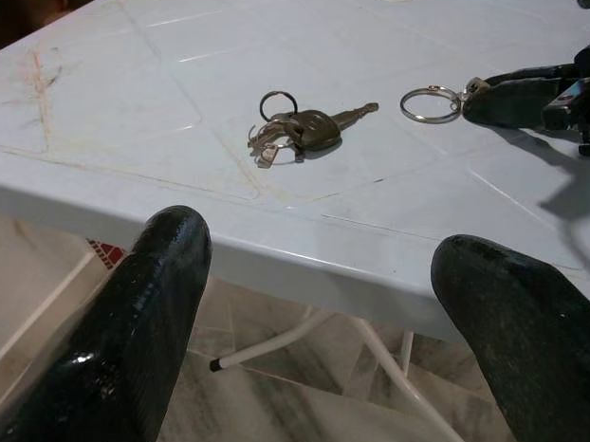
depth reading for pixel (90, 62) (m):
0.364
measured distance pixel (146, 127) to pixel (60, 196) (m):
0.076
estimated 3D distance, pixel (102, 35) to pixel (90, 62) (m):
0.064
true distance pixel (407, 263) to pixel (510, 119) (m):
0.131
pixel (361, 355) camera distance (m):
0.883
